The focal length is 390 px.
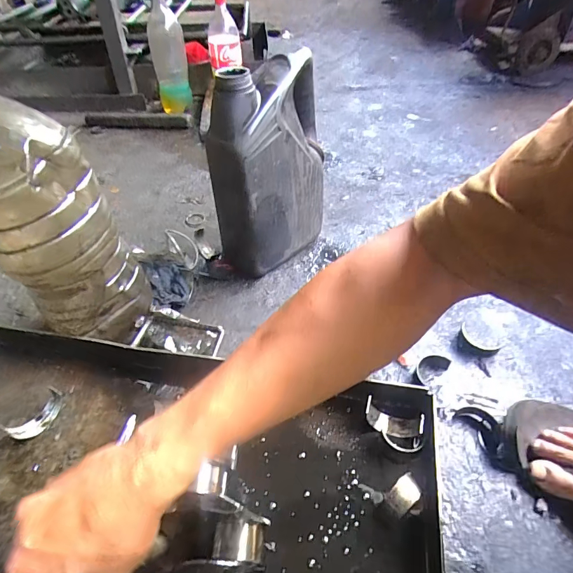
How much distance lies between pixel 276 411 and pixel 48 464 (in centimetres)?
40.9

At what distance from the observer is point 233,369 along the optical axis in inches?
9.90

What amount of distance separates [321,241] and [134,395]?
46.6 centimetres

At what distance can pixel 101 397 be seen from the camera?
55.1cm

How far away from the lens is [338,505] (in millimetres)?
449

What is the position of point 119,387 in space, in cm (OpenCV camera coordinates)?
(-24.2, 14.7, 56.4)

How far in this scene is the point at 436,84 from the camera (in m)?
1.46

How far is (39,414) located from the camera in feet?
1.75

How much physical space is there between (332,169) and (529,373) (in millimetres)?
674

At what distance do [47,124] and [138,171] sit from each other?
2.142 ft

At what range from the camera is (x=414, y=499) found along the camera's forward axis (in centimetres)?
43.0

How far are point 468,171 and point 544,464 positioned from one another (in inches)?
30.47

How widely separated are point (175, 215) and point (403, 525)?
0.75 m

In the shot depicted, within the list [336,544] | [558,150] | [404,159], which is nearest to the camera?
[558,150]

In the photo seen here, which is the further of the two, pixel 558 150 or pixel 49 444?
pixel 49 444

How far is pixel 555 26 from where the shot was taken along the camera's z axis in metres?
1.39

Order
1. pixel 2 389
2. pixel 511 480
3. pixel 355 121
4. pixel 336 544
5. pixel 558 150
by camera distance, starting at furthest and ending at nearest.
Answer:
1. pixel 355 121
2. pixel 2 389
3. pixel 511 480
4. pixel 336 544
5. pixel 558 150

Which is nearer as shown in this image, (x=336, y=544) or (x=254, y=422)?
(x=254, y=422)

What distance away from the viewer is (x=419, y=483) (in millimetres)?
453

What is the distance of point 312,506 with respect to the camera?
44.9 centimetres

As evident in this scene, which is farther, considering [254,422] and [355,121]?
[355,121]

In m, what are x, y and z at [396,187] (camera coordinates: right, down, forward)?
(0.273, -0.247, 0.965)

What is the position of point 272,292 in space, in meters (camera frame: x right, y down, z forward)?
(-0.025, 0.011, 0.712)
